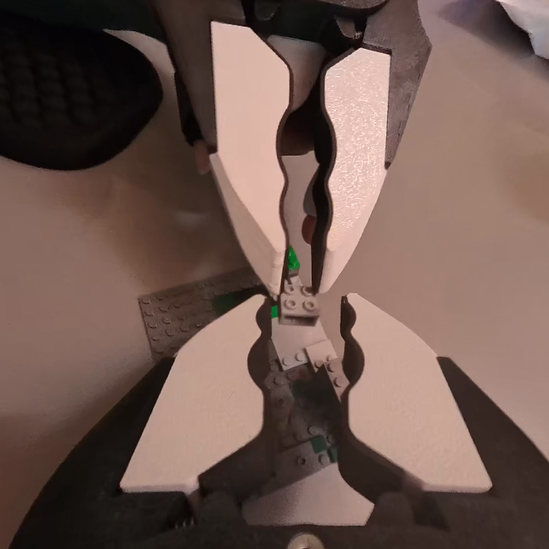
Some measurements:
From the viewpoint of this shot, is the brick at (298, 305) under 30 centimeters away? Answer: yep
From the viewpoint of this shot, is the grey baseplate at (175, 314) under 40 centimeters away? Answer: yep
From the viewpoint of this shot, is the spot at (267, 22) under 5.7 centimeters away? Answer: nope
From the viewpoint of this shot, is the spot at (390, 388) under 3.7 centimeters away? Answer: nope
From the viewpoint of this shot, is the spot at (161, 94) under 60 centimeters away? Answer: yep
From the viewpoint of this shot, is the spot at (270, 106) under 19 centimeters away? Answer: yep
